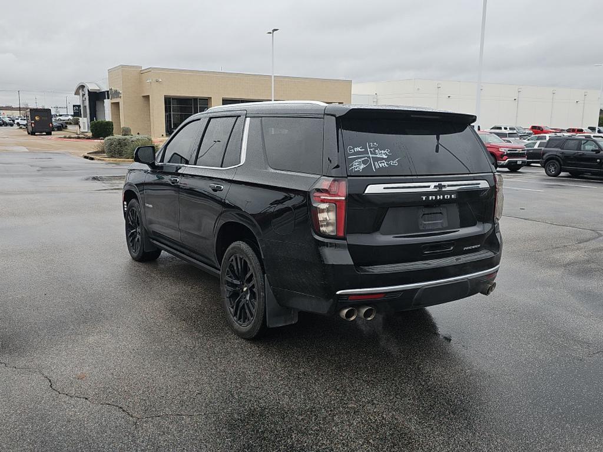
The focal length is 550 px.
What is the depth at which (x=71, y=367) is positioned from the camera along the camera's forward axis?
161 inches

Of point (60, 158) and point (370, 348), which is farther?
point (60, 158)

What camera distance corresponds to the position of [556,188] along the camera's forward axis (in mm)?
17969

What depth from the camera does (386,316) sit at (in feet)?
17.5

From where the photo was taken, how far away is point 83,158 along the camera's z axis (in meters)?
29.1

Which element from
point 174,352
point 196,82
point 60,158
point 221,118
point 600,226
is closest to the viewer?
point 174,352

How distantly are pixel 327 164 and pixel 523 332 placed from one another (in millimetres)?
2554

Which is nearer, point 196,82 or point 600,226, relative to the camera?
point 600,226

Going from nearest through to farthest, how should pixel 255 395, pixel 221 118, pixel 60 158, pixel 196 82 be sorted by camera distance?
pixel 255 395 → pixel 221 118 → pixel 60 158 → pixel 196 82

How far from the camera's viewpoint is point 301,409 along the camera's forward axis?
11.7 ft

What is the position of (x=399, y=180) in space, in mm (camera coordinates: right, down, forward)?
(698, -325, 3943)

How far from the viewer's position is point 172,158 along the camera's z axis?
19.7 ft

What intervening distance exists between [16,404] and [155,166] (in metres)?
3.27

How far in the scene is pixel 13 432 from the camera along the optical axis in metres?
3.22

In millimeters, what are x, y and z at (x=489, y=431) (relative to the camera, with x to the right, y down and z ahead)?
(1134, 1241, 3350)

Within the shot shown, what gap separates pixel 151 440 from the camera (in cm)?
318

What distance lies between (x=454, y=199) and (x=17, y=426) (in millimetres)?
3308

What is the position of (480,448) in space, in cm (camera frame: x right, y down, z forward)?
(102, 127, 317)

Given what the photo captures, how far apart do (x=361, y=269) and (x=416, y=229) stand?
56 cm

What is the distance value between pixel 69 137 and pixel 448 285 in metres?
53.9

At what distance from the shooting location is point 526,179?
21688 millimetres

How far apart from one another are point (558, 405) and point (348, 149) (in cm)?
221

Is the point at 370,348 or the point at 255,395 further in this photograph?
the point at 370,348
